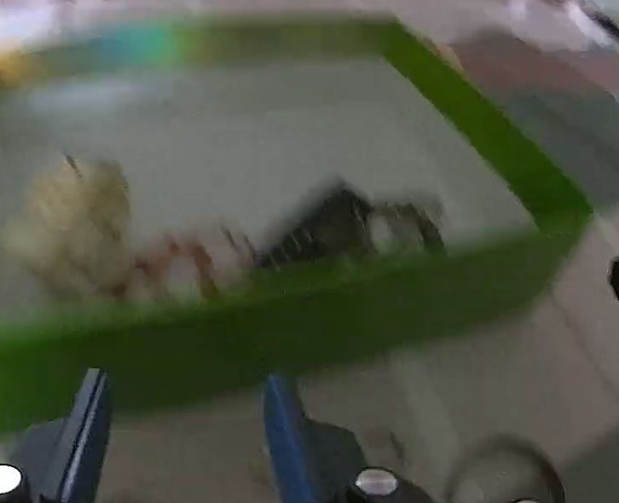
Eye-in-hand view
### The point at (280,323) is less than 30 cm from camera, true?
Yes.

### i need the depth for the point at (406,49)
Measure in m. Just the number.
0.339

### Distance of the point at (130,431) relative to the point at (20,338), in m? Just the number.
0.075

